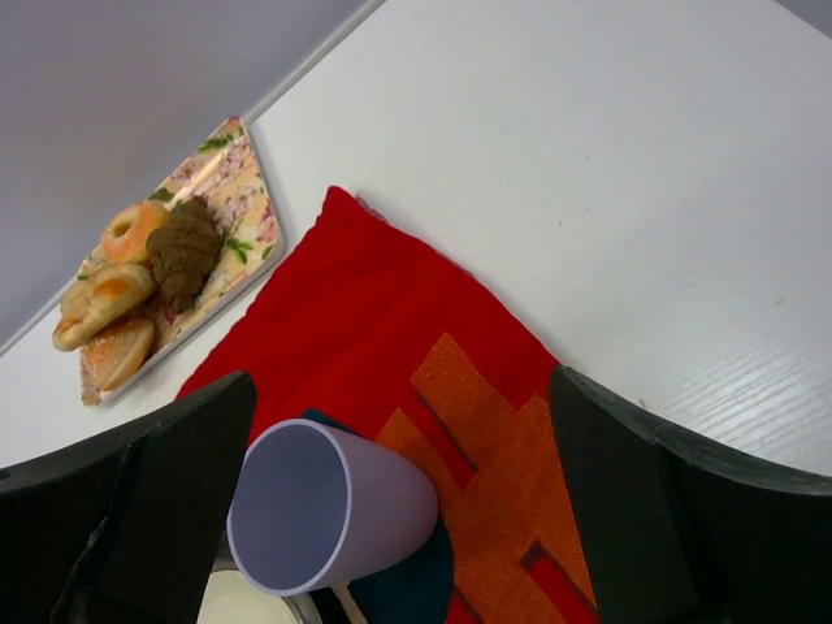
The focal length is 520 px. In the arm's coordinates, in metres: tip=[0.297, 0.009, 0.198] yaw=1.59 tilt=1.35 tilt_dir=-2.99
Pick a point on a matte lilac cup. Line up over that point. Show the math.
Matte lilac cup: at (330, 507)
Spot straight below the gripper: (570, 458)
Error right in the image ≈ -0.130 m
Error up in the image ≈ -0.020 m
Image right, in the arm's axes = (cos(yaw), sin(yaw)) = (cos(1.59), sin(1.59)) = (-0.019, 1.000)
Image up, in the arm's axes = (-sin(yaw), cos(yaw)) = (-1.000, -0.019)
Move = error right * image right + error up * image up = -0.130 * (-0.019, 1.000) + (-0.020) * (-1.000, -0.019) = (0.022, -0.130) m
Goal = tip + move = (0.297, 0.009) + (0.022, -0.130) = (0.319, -0.121) m
Length of the move = sqrt(0.022^2 + (-0.130)^2) = 0.132 m
Already lined up (within 0.02 m)? 0.132 >= 0.02, so no
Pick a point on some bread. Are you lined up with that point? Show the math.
Bread: at (113, 289)
Spot straight below the gripper: (570, 458)
Error right in the image ≈ -0.377 m
Error up in the image ≈ 0.178 m
Image right, in the arm's axes = (cos(yaw), sin(yaw)) = (cos(1.59), sin(1.59)) = (-0.019, 1.000)
Image up, in the arm's axes = (-sin(yaw), cos(yaw)) = (-1.000, -0.019)
Move = error right * image right + error up * image up = -0.377 * (-0.019, 1.000) + 0.178 * (-1.000, -0.019) = (-0.171, -0.380) m
Goal = tip + move = (0.297, 0.009) + (-0.171, -0.380) = (0.126, -0.371) m
Length of the move = sqrt((-0.171)^2 + (-0.380)^2) = 0.417 m
Lined up (within 0.02 m)? 0.417 >= 0.02, so no
